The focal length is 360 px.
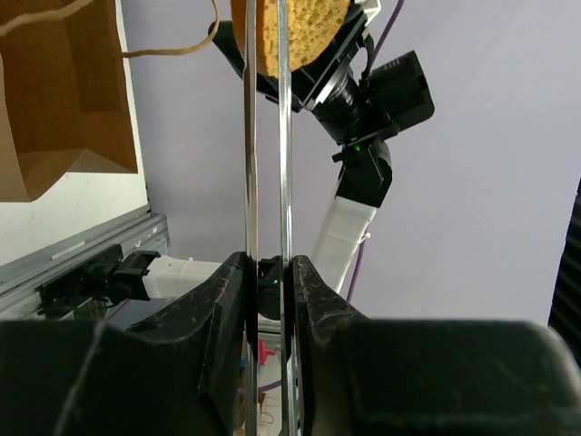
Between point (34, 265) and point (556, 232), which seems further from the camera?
point (556, 232)

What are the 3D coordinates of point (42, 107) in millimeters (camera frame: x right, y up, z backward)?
(-209, 99, -305)

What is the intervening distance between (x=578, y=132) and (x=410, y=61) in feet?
1.868

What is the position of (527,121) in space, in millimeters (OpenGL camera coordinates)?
(492, 202, -710)

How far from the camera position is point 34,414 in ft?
0.095

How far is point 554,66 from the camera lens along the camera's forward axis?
0.673m

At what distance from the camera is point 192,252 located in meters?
0.956

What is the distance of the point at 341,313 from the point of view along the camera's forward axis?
8.1 cm

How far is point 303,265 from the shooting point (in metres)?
0.125

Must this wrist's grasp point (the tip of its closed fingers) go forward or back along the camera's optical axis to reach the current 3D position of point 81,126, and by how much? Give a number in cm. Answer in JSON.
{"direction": "forward", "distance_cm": 15.4}

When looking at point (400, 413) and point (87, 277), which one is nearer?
point (400, 413)

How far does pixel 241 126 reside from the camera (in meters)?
0.823

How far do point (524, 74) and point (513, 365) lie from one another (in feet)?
2.779

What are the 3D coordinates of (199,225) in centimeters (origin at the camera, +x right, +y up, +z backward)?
(-21.9, -1.1, -92.4)

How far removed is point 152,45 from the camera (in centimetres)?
80.1

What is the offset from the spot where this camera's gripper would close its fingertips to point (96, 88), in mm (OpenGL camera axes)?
(-149, 126, -141)

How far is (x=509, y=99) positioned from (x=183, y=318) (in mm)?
827

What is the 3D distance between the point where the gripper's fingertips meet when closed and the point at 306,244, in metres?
0.737

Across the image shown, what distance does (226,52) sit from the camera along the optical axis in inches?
11.87

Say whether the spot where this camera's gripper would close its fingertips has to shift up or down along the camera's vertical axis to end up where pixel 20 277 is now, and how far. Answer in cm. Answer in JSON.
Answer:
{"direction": "down", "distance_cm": 6.9}

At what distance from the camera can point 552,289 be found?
0.807 metres

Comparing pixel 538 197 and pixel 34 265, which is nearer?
pixel 34 265

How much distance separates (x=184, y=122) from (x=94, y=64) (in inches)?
22.72

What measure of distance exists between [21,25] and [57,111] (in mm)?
67

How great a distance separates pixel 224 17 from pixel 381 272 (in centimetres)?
67.8

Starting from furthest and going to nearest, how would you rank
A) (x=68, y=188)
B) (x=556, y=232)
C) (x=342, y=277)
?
1. (x=556, y=232)
2. (x=68, y=188)
3. (x=342, y=277)

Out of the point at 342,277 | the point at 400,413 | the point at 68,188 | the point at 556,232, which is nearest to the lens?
the point at 400,413
